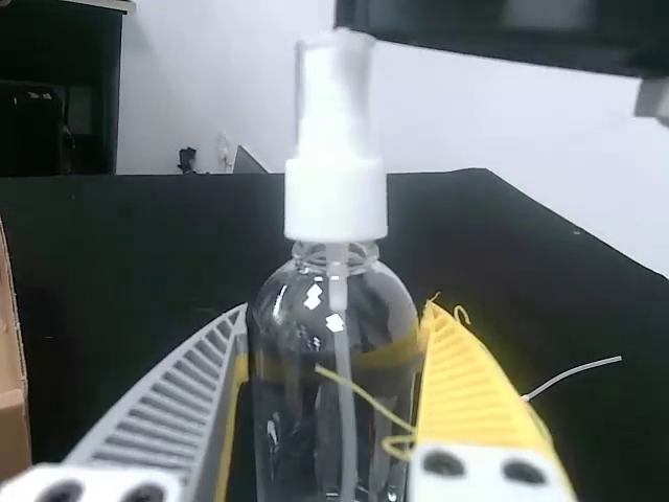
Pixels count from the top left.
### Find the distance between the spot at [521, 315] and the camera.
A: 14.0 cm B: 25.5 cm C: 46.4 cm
C

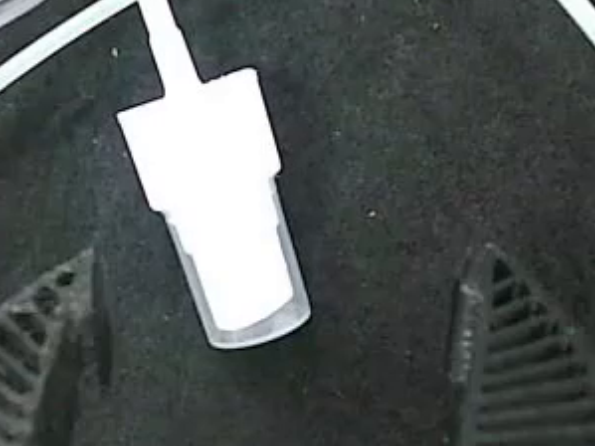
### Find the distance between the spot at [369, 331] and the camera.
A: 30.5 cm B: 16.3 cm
B

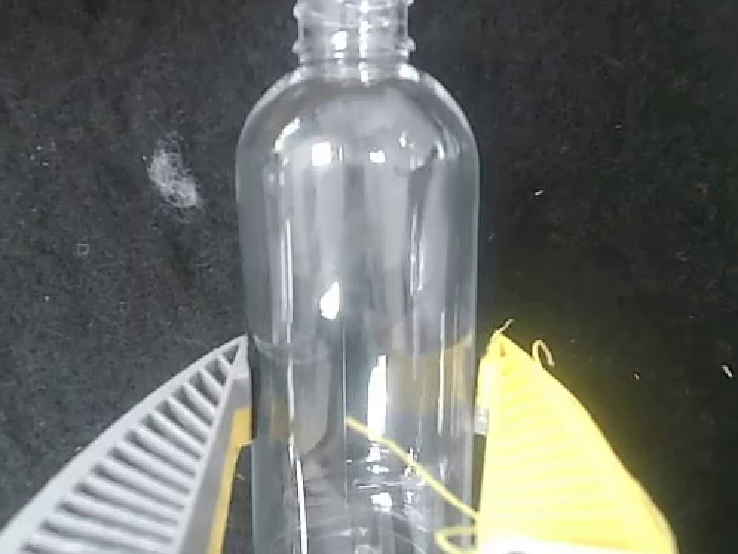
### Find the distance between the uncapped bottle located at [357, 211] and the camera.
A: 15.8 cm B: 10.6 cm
B

